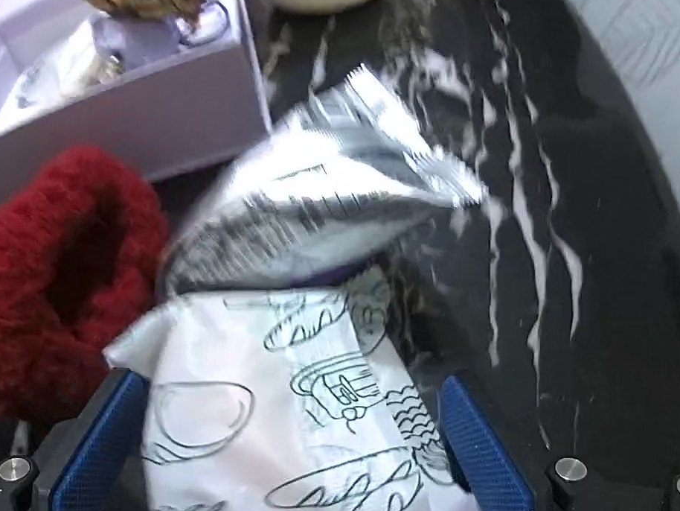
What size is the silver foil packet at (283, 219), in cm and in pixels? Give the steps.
Real size: about 8.4 cm
Edge pixels: (163, 294), (421, 134)
Apparent size = sqrt((421 - 163)^2 + (294 - 134)^2) = 304 px
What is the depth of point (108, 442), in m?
0.087
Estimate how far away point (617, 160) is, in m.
0.170
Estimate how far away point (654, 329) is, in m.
0.125
